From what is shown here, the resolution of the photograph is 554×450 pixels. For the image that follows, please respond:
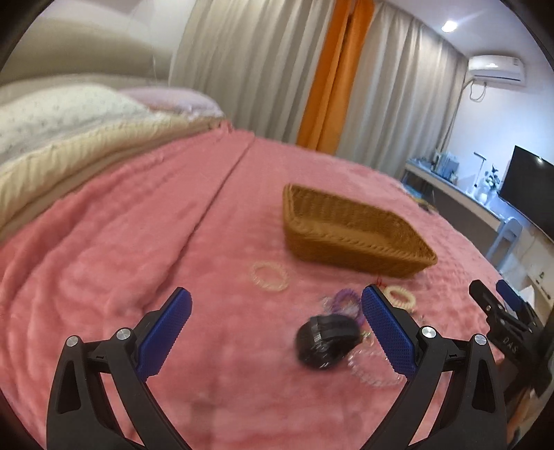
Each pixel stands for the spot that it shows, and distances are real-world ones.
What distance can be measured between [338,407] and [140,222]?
33.0cm

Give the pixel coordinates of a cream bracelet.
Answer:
(400, 295)

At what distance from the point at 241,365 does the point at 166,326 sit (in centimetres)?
11.0

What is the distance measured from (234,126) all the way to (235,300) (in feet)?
6.443

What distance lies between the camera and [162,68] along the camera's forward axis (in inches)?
40.76

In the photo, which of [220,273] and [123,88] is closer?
[220,273]

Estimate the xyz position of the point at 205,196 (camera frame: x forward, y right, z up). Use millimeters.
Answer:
(380, -134, 63)

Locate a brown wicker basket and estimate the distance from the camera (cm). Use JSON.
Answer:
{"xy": [350, 232], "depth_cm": 41.8}

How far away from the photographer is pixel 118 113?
1.112 feet

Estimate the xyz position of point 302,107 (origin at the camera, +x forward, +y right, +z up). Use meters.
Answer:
(1.740, 0.242, 1.137)

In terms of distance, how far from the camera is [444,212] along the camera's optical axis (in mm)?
1724

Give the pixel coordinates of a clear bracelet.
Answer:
(374, 369)

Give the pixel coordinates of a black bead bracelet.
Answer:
(325, 341)

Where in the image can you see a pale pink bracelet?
(270, 277)

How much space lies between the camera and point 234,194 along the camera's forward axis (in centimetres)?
45.3

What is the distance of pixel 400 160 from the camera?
1981 mm

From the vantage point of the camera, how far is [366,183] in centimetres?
94.5

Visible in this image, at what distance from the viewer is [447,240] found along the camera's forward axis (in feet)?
1.935

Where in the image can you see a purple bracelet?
(345, 299)

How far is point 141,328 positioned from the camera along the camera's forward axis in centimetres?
6.6

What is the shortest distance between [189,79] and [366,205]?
2.106m

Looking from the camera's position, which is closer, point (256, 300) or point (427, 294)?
point (256, 300)

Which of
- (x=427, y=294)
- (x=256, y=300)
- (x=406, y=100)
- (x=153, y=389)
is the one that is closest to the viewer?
(x=153, y=389)
